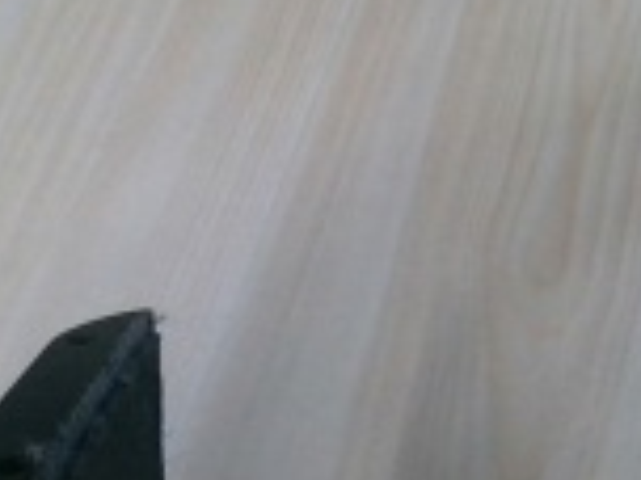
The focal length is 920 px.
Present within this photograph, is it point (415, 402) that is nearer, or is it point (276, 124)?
point (415, 402)

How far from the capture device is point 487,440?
0.621 feet

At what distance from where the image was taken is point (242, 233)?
224 millimetres

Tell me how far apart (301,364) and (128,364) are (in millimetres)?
114

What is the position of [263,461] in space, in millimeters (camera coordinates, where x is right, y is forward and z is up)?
(-12, 189, -46)

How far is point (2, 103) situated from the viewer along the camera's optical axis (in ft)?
0.831

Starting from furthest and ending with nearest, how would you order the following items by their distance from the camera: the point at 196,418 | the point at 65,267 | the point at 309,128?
the point at 309,128, the point at 65,267, the point at 196,418

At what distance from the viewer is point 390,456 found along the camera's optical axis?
0.188 meters

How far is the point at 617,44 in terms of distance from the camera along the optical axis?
259mm

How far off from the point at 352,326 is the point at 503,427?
41 millimetres

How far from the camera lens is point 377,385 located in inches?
7.79

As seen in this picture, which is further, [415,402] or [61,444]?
[415,402]

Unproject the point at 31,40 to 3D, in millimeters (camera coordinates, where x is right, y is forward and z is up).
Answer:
(-82, 267, 56)

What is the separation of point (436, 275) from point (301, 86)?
0.071m

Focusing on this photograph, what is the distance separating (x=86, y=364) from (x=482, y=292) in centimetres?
13.8

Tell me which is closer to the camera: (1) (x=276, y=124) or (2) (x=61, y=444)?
(2) (x=61, y=444)

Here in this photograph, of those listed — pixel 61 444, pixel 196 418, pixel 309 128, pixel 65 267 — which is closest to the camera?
pixel 61 444

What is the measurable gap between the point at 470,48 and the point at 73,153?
0.367 ft

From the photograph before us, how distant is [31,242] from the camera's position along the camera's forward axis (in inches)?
8.84

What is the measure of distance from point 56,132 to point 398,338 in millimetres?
108

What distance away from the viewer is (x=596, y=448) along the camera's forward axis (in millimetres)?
188

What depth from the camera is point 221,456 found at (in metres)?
0.189

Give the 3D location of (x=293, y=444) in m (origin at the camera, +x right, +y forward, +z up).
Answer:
(-0.006, 0.190, -0.043)
